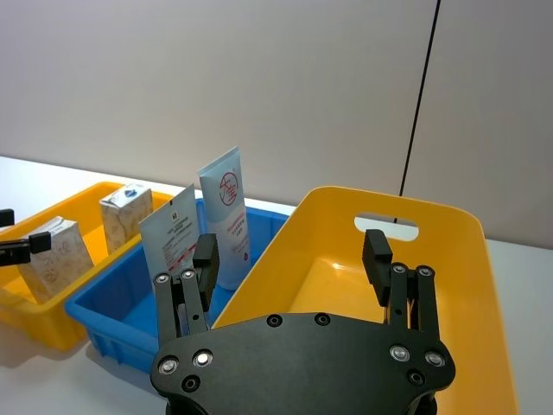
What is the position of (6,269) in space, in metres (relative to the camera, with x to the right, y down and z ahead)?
(-0.358, 0.083, 0.442)

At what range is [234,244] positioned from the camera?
0.405 metres

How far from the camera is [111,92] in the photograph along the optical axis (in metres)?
0.663

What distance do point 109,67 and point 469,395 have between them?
729 millimetres

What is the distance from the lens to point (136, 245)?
41.3 cm

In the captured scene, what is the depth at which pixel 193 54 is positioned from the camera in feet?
1.887

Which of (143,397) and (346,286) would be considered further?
(346,286)

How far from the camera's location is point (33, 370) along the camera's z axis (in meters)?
0.347

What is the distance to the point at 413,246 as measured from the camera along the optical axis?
43.7 centimetres

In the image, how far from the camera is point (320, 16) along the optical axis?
0.489 meters

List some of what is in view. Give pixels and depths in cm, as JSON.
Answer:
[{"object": "red circular logo", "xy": [228, 188], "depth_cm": 38.1}]

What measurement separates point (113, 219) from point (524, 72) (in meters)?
0.578

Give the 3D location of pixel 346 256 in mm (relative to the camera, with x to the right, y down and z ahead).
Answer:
(98, 71, 483)

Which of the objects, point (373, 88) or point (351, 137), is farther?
point (351, 137)

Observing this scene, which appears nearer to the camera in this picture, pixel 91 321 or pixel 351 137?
pixel 91 321

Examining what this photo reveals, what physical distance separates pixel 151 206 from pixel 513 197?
1.826ft

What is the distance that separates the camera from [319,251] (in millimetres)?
488

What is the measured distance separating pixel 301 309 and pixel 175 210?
21.7 cm
